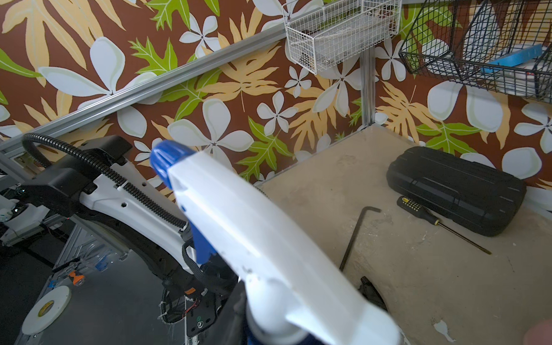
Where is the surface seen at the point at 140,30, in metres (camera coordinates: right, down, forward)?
(-0.312, -0.305, 0.492)

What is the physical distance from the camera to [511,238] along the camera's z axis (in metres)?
0.415

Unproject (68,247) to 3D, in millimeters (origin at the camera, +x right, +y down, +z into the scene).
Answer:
(-812, 273, 844)

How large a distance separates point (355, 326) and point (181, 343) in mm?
576

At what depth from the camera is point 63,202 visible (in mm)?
269

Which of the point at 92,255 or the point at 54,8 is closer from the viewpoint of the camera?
the point at 54,8

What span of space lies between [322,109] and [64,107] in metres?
0.733

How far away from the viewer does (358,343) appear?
0.163ft

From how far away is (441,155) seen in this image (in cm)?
53.0

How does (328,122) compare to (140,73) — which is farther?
(328,122)

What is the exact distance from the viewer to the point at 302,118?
0.771m

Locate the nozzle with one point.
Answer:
(259, 238)

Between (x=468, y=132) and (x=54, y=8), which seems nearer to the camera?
(x=54, y=8)

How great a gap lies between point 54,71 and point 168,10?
0.277 m

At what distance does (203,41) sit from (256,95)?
0.196m

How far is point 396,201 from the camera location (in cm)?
53.4

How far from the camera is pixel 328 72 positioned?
0.720 metres

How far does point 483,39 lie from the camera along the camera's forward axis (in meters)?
0.419
